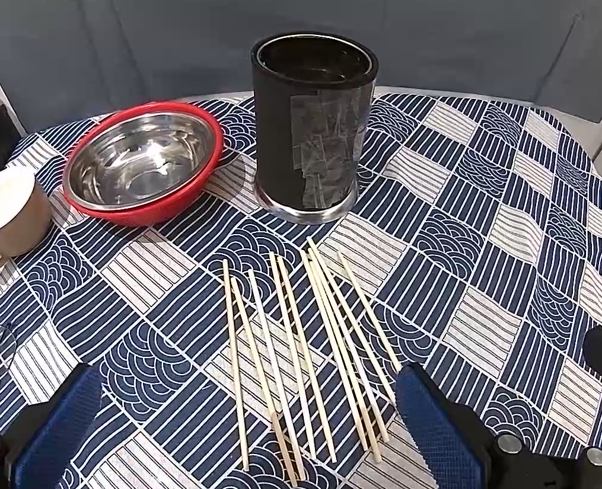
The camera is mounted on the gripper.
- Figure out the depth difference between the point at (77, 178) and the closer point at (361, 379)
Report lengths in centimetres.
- 4.6 cm
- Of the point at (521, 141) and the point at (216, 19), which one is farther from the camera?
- The point at (521, 141)
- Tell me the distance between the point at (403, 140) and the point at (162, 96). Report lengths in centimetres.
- 34.8 cm
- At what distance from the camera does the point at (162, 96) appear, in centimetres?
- 48.0 cm
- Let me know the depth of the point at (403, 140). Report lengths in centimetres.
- 46.9 cm
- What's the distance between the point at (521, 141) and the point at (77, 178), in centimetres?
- 63.5 cm
